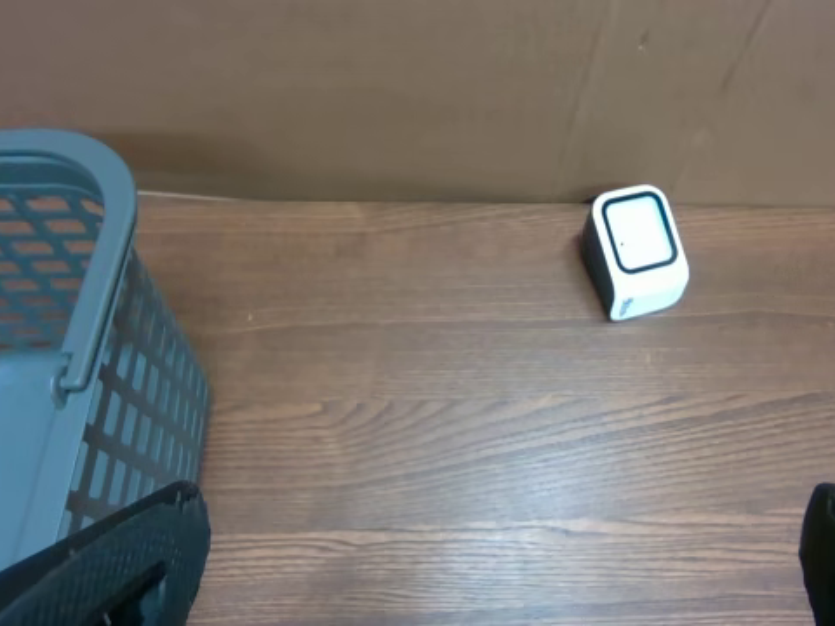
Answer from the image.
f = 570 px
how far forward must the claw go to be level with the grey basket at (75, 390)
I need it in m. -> Approximately 0.175 m.
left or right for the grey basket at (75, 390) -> Easy: left.
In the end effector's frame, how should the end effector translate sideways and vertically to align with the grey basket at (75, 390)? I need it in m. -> It's 0.223 m left and 0.093 m down in the gripper's frame.
